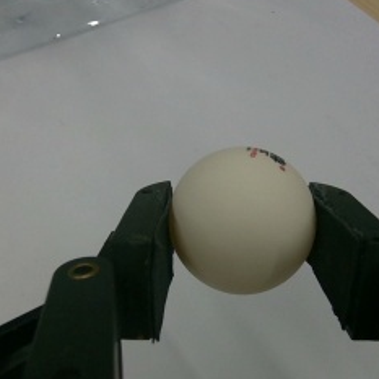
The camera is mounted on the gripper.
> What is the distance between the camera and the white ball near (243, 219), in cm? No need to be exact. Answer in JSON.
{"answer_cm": 8}
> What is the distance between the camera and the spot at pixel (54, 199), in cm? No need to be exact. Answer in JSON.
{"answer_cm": 21}
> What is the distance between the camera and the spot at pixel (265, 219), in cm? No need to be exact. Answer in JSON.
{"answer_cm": 8}
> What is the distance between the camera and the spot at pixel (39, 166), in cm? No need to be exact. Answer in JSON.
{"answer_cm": 22}
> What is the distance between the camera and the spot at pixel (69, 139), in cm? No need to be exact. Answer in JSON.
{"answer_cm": 23}
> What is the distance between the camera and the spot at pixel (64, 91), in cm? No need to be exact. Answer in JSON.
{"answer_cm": 25}
